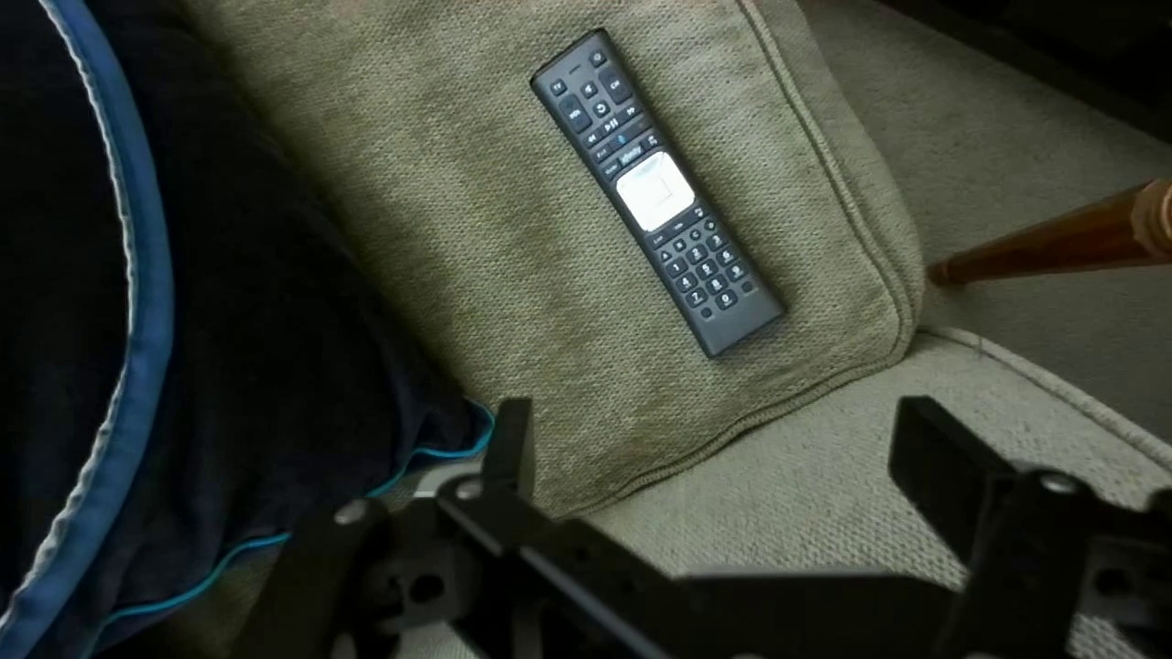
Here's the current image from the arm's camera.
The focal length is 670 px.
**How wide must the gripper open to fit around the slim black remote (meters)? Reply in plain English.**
About 0.043 m.

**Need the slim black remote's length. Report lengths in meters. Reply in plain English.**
It comes to about 0.184 m.

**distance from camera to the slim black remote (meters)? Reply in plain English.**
0.364 m from the camera.

